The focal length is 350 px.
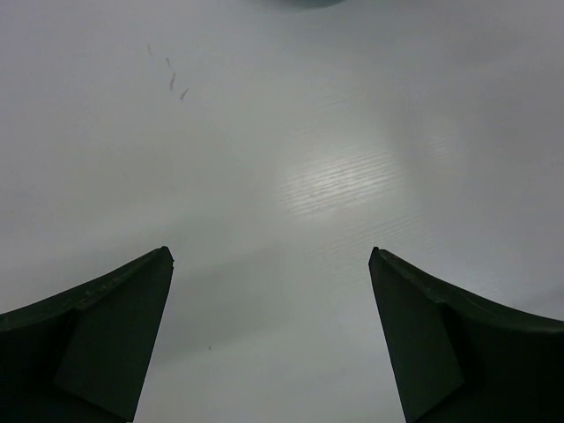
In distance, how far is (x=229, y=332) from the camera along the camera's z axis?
1.163ft

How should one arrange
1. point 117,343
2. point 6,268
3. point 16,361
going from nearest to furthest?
point 16,361, point 117,343, point 6,268

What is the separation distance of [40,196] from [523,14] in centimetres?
54.9

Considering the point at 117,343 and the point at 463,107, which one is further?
the point at 463,107

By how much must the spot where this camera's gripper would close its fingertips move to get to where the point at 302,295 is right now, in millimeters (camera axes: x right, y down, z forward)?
(25, 69, 211)

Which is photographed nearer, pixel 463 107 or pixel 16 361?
pixel 16 361

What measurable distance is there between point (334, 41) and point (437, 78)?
11.9 cm

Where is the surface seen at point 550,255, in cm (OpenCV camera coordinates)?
(29.7, 4.8, 38.3)

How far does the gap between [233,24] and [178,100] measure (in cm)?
9.8

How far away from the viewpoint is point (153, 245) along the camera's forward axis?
34.9cm

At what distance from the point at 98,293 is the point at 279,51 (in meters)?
0.33

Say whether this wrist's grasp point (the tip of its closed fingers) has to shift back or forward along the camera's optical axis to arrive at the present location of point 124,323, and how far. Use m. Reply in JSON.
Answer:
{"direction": "back", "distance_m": 0.044}

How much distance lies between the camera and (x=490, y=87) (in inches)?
14.87

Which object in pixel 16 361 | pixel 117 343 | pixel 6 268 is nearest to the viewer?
pixel 16 361

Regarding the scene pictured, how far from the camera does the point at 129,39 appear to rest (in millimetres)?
348

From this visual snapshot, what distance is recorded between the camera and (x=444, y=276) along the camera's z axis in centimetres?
37.3

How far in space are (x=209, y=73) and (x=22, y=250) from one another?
25.7 centimetres

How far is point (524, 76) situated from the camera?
38.1 cm

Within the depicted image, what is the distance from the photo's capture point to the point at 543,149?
0.38m

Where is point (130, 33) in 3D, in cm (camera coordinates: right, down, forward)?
(-15.7, -18.1, 34.8)

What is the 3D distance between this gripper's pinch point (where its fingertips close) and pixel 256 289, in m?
0.22

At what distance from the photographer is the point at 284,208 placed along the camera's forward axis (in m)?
0.36

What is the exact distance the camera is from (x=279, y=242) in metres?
0.36

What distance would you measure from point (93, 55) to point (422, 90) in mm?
344

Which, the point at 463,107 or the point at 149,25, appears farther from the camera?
the point at 463,107

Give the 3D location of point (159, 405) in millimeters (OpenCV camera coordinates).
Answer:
(-129, 198, 349)

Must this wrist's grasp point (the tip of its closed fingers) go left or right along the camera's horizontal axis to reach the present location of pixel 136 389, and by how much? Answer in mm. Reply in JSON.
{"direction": "left", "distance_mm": 43}
